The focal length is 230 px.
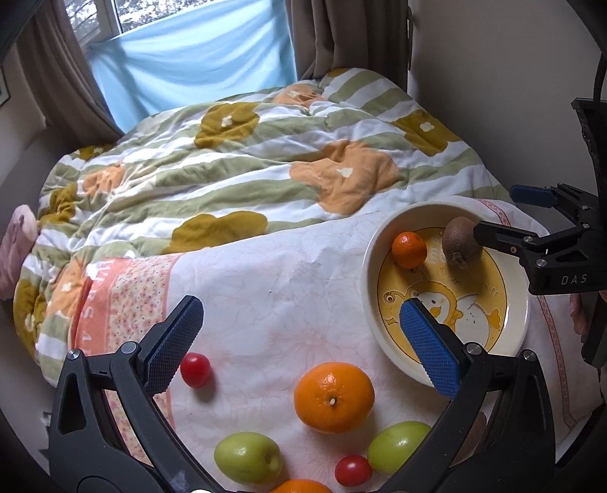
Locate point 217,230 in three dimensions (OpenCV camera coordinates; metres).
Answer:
(-0.195, -0.003, 0.512)

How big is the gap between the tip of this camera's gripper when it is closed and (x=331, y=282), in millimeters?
104

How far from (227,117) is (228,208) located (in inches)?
15.90

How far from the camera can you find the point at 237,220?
1.694 ft

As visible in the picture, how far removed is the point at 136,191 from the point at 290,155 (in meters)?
0.511

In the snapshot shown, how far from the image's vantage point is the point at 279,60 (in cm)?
102.8

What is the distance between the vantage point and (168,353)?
70 millimetres

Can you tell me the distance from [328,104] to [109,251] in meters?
0.915

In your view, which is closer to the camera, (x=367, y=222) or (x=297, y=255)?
(x=297, y=255)

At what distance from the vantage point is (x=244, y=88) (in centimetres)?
110.6

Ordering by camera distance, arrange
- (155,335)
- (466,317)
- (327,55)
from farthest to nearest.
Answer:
(327,55) → (466,317) → (155,335)

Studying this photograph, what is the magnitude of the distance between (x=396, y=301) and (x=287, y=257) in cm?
12.3

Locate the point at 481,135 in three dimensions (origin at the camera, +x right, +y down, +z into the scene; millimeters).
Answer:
(728, -390, 677)

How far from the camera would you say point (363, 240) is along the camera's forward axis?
10.11 inches

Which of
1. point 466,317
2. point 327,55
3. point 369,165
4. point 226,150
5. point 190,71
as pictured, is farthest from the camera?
point 190,71

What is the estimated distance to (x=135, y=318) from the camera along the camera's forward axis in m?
0.217

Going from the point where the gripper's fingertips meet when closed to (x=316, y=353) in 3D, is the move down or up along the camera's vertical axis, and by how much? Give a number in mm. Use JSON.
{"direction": "down", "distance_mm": 75}

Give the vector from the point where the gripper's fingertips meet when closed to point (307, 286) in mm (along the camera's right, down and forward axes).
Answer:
(5, 20, 99)

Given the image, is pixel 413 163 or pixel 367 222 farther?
pixel 413 163

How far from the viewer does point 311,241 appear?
0.267 meters

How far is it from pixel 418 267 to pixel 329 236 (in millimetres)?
107

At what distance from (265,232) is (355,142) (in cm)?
37.8

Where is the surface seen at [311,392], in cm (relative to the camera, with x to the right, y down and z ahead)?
(0.6, 11.3, 13.5)

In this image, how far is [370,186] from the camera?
0.546m

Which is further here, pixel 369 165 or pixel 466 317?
pixel 369 165

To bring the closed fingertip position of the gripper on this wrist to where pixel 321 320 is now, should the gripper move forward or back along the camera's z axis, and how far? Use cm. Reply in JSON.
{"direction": "forward", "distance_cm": 7.8}

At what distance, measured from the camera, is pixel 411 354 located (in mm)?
171
